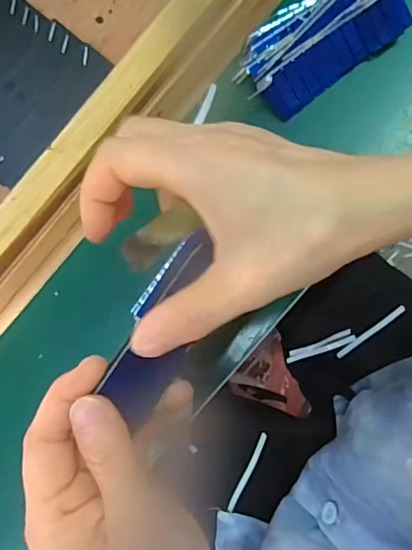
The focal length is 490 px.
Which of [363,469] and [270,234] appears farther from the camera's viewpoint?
[363,469]

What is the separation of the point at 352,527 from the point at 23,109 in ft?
1.004

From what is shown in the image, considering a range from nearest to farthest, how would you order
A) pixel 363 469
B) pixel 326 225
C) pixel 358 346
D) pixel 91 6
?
pixel 326 225 → pixel 363 469 → pixel 91 6 → pixel 358 346

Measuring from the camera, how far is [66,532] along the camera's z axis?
19.6 centimetres

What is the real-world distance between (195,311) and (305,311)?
1.152 feet

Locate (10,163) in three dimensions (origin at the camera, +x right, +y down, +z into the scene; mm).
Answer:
(-112, -64, 291)

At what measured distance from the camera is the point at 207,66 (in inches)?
12.00

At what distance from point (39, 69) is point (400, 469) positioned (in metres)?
0.292

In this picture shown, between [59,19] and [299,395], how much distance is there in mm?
386

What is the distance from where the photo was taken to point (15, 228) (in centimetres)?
27.3

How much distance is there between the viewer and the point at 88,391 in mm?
206

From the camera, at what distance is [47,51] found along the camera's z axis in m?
0.290

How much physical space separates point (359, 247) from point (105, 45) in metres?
0.199

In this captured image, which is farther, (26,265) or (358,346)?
(358,346)

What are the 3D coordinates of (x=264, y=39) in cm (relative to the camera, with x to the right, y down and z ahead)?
(3.7, -14.8, 31.0)

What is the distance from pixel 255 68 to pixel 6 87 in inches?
5.87

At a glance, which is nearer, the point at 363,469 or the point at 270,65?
the point at 363,469

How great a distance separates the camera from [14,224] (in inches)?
10.74

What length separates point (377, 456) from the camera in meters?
0.256

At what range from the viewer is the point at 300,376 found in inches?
19.74

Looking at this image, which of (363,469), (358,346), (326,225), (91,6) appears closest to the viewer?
(326,225)

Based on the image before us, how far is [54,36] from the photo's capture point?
0.291m

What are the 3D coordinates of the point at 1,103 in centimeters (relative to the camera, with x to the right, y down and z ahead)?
(-11.7, -9.9, 29.2)
